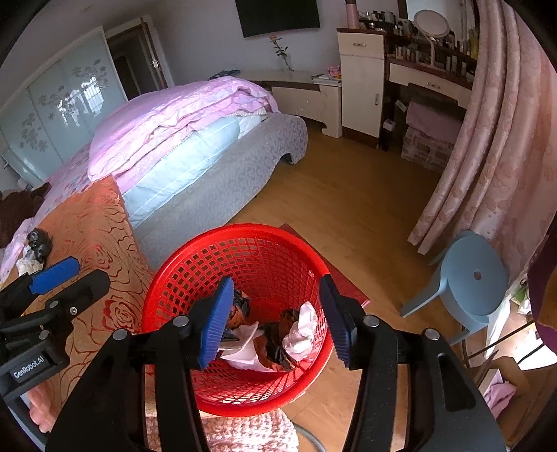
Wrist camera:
The camera is separated from the point at (285, 86) by 1.3m.
The range from the camera to the point at (308, 55) is 1.3m.
The Euclidean distance from the point at (312, 67) to the point at (338, 77) measures 0.5m.
The segment joining the point at (323, 138) and the point at (164, 233) has a length of 1.2m.
The point at (312, 67) has a depth from the camera of 1.4m.
